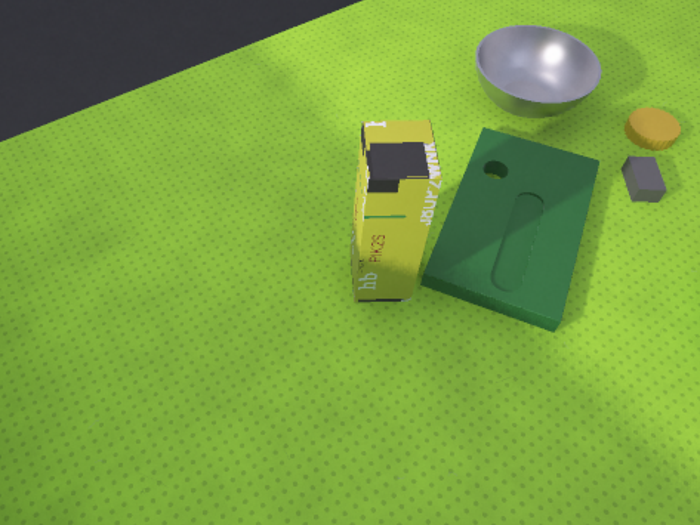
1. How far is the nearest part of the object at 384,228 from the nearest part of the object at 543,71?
19.7 centimetres
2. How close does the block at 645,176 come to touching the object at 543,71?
7.3 centimetres
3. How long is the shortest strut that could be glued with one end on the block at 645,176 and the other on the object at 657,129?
3.0 centimetres
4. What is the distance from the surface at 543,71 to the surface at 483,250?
28.4 centimetres
